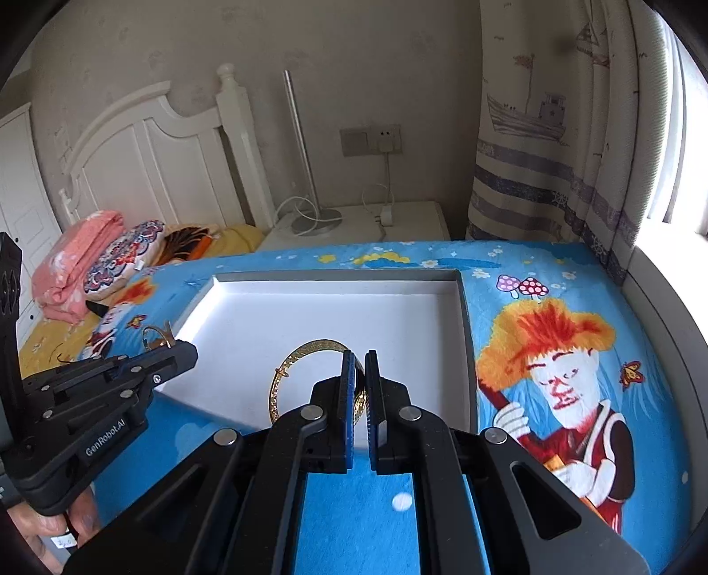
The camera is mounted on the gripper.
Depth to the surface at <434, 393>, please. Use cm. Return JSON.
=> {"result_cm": 18.8}
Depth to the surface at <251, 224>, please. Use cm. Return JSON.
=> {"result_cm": 90.3}
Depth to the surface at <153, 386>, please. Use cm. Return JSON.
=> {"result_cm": 11.3}
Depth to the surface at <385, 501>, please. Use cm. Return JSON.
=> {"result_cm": 13.4}
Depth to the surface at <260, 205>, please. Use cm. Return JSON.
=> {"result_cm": 82.1}
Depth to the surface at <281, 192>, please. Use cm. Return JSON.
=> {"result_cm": 85.1}
